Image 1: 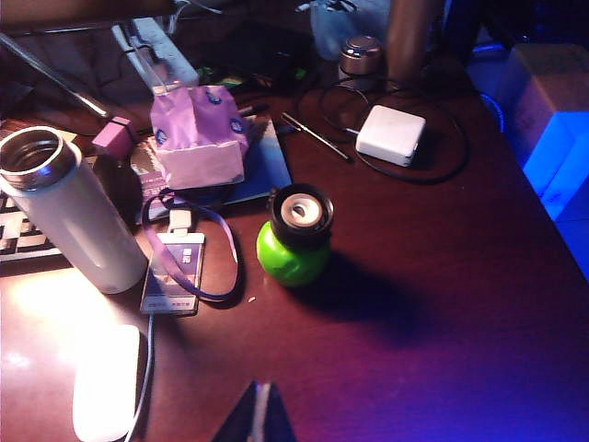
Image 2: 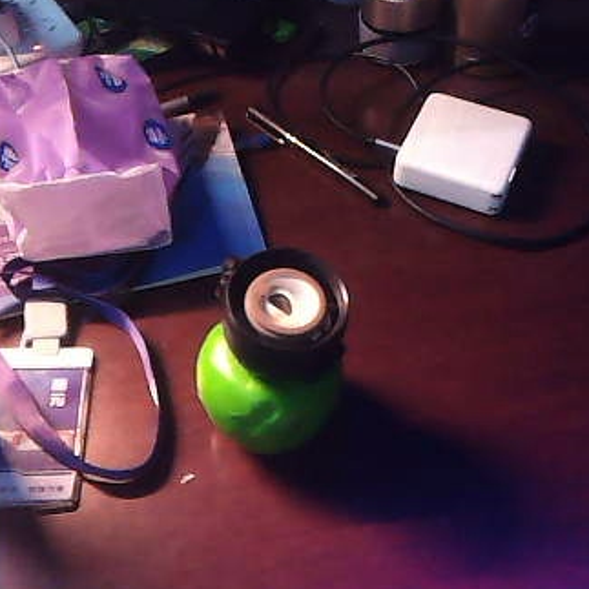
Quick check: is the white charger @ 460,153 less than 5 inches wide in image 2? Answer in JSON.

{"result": true}

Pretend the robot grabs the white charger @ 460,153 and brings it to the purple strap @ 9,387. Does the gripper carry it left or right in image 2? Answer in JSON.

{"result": "left"}

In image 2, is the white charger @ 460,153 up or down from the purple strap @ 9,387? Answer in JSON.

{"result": "up"}

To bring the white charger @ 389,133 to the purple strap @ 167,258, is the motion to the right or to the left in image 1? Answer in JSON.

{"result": "left"}

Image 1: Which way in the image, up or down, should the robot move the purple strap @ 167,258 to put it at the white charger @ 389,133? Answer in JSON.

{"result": "up"}

